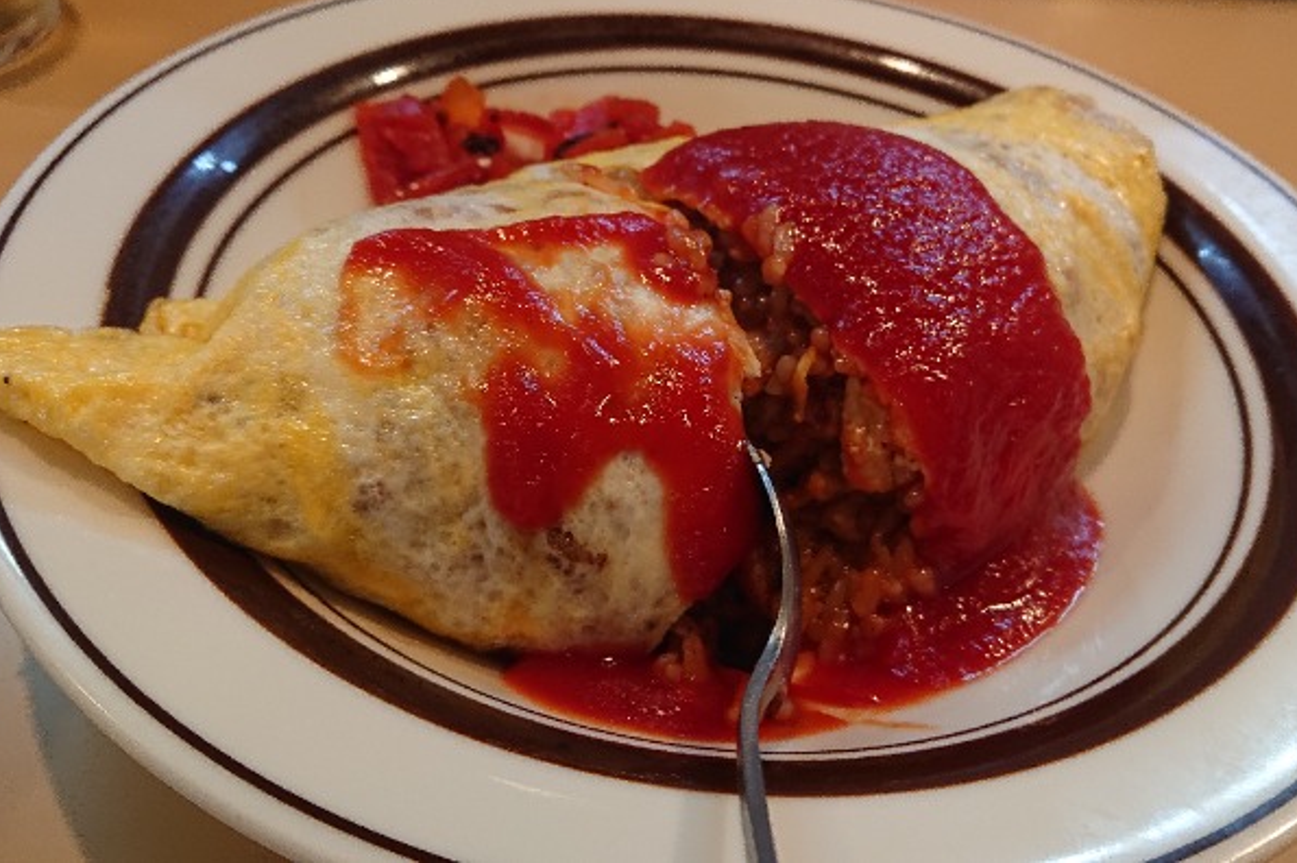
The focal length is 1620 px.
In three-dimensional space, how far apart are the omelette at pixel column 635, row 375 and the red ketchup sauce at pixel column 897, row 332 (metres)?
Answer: Around 0.046 meters.
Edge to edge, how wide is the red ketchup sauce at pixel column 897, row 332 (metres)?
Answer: Around 0.107 meters.
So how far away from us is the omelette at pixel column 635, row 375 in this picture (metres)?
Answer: Around 0.256 meters.
